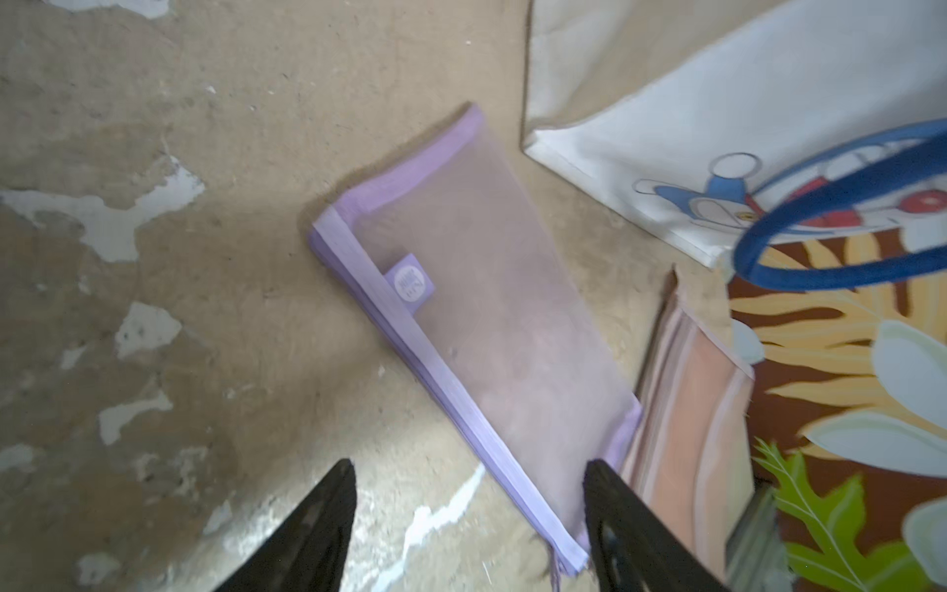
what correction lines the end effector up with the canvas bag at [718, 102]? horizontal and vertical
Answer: 0.121 meters to the right, then 0.092 meters up
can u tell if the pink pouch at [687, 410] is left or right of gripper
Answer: right
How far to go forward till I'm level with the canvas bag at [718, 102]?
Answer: 0.122 meters
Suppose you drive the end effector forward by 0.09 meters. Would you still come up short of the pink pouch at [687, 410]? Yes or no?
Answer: yes
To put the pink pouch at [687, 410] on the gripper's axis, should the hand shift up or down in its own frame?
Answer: down
